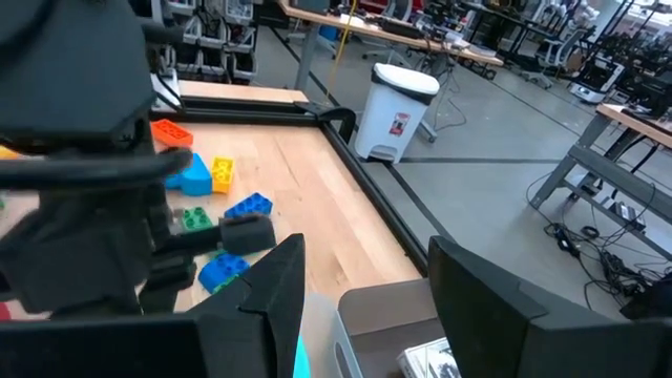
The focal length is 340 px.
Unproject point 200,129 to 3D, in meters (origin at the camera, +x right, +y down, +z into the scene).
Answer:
(-0.251, -0.112, 0.617)

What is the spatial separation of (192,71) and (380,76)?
1138mm

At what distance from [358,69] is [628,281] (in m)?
3.104

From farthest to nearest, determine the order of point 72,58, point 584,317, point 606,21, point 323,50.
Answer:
point 606,21
point 323,50
point 72,58
point 584,317

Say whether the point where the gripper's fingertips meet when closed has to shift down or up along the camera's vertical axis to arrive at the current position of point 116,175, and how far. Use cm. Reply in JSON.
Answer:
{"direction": "up", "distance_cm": 2.4}

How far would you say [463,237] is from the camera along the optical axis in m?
2.012

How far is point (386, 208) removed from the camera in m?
0.556

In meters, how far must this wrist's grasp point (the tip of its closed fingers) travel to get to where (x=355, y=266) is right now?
0.363

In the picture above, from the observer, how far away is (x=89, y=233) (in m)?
0.135

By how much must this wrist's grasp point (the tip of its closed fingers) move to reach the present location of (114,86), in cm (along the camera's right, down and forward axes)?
(-9.6, -5.9, 1.9)

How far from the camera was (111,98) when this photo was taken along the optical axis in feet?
0.420

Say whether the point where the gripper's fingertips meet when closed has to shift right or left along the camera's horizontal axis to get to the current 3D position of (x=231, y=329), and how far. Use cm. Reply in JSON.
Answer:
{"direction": "left", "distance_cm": 2.6}

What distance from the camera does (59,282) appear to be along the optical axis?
0.135 meters

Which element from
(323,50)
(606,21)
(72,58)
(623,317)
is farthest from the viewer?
(606,21)

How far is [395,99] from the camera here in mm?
2085

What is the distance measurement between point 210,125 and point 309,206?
26.5cm

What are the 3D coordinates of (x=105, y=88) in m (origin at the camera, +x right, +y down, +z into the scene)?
(-0.088, -0.039, 0.127)

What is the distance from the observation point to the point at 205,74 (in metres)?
2.083

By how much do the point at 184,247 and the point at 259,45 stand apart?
12.536 feet

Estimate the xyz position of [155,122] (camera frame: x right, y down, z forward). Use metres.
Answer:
(-0.307, -0.116, 0.569)

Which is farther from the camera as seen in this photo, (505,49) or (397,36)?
(505,49)

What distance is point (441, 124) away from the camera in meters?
3.356

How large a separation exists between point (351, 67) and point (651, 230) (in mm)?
3054

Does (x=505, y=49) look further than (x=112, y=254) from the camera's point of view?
Yes

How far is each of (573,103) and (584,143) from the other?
389.2cm

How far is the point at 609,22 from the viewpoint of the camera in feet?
16.346

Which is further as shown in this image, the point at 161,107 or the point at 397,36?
the point at 397,36
